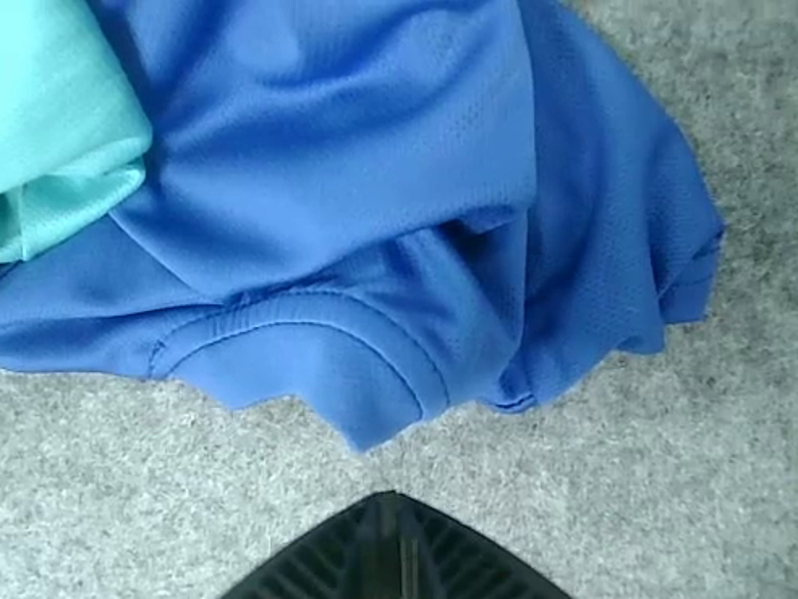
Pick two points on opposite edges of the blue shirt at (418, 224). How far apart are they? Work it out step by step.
Real size ≈ 15.3 cm
Opposite edges: (96, 224), (722, 224)
Size in pixels = 722 - 96 = 626 px
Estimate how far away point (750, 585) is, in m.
0.197
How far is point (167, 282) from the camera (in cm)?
18.4
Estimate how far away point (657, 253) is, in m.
0.169
